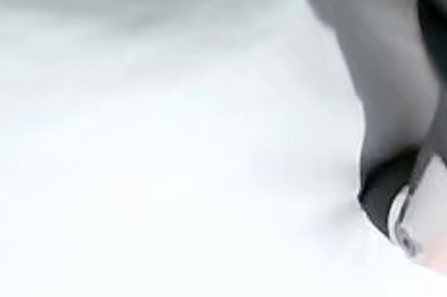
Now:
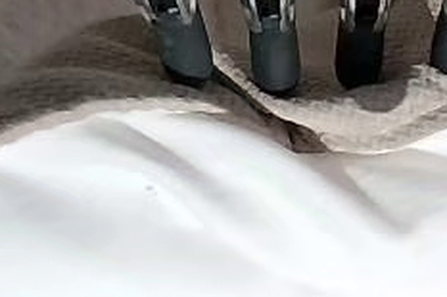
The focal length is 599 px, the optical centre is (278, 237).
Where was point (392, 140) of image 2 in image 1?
out of view
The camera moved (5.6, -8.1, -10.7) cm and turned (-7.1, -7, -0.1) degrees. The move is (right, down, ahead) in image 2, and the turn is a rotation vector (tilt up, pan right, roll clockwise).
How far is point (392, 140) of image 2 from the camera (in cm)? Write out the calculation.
Match in image 1: out of view, so can't triangulate
Estimated depth ≈ 15.3 cm
